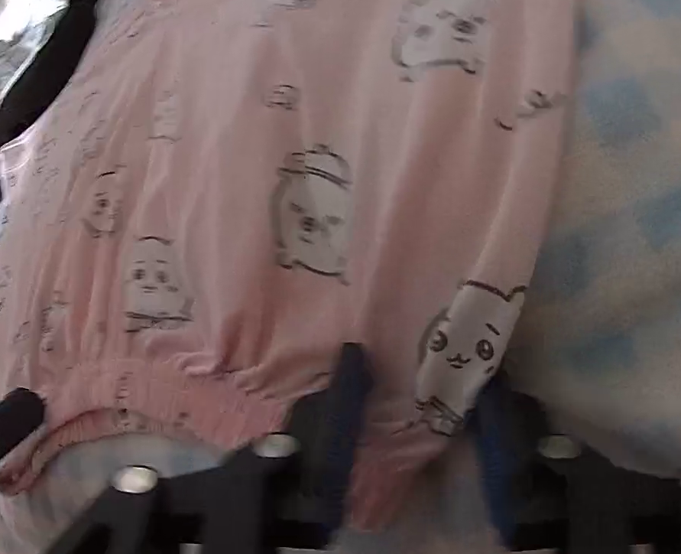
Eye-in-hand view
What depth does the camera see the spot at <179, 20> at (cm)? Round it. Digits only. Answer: 26
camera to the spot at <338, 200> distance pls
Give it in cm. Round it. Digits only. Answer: 13
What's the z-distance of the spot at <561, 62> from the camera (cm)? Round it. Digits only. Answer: 10
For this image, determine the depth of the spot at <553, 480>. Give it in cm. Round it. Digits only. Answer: 7
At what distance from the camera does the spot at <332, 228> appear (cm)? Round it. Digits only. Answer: 13
